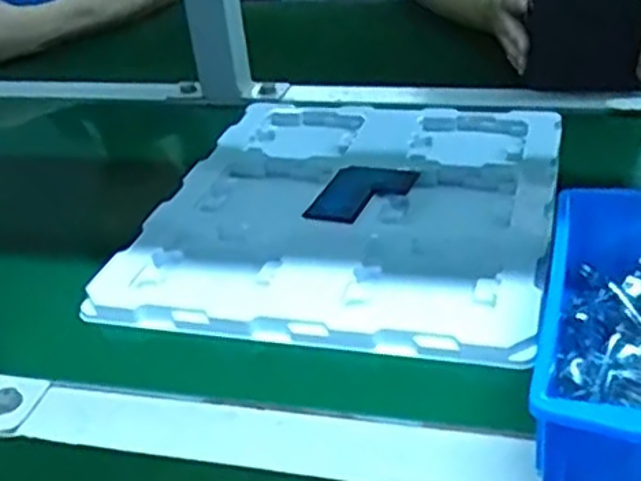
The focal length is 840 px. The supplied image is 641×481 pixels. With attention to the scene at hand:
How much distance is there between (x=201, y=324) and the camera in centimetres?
50.2

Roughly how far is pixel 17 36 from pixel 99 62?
0.108 meters

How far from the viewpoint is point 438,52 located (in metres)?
1.130

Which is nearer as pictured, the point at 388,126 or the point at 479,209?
the point at 479,209

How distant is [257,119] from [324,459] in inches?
16.55

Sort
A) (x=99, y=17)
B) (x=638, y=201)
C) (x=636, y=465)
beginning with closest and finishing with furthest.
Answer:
(x=636, y=465) → (x=638, y=201) → (x=99, y=17)

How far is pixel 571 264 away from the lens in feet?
1.602

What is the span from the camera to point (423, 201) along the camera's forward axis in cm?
61.7

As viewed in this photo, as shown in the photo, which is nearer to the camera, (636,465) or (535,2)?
(636,465)

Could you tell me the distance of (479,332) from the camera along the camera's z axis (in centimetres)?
47.2

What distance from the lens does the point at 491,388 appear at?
1.482 feet

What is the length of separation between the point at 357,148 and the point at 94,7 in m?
0.515

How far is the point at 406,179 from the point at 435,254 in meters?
0.092

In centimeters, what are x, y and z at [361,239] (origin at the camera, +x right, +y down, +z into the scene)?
(2.7, 0.0, 56.0)

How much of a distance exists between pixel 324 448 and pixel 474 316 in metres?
0.127

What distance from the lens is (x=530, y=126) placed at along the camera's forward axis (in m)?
0.695

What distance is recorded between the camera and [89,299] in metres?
0.536

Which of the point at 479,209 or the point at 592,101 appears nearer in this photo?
the point at 479,209

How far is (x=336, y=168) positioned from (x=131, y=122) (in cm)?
81.4

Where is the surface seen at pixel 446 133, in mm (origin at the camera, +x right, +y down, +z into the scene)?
(107, -92, 712)

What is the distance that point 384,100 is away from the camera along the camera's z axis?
788mm

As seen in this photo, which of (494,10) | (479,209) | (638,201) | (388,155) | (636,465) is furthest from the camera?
(494,10)

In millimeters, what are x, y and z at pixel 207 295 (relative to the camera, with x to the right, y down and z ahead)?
(-73, 36, 541)
